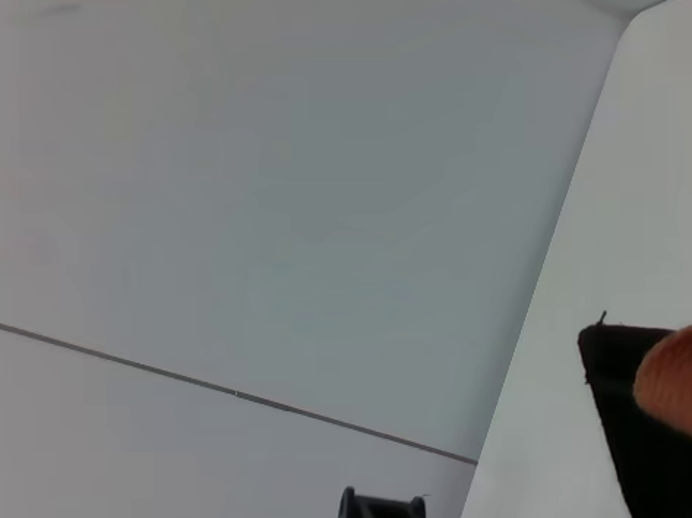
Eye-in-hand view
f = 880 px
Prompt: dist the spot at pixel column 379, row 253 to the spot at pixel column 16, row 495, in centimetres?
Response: Roughly 33.1 centimetres

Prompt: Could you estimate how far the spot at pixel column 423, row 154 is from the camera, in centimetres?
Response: Roughly 73.2 centimetres

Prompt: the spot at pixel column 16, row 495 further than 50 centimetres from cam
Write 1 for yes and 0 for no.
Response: 1

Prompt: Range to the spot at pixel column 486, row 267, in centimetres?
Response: Roughly 75.0 centimetres

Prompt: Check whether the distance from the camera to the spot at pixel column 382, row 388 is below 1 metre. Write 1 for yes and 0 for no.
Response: 1

